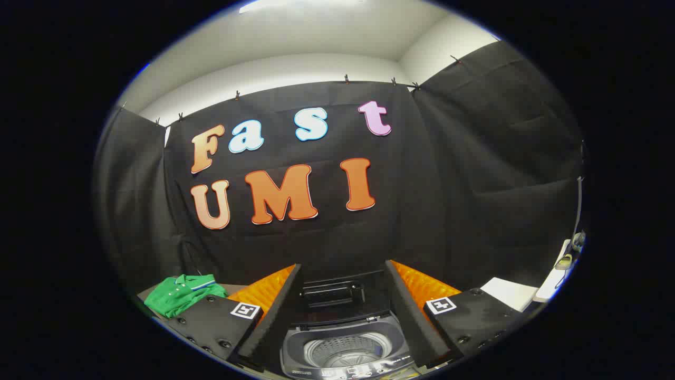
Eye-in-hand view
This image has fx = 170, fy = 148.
**Which of the point at (327,300) and the point at (473,254) is at the greater distance from the camera?**
That would be the point at (473,254).

**Depth reading at the point at (463,147)? Use centimeters.**
It's roughly 83.4 cm from the lens.

**How far from the point at (338,254) is the point at (473,254)? Use centimeters.**
Around 83.8 cm, point to point.

**How far into the scene is the point at (341,99), counting from the camera? Use centimeters.**
About 98.8 cm from the camera.

**From the camera, how far is the point at (338,254)? Use centimeters.**
It's 91.9 cm away.

**Guess how far the point at (402,196) is from the lens. Use centimeters.**
Around 98.8 cm.

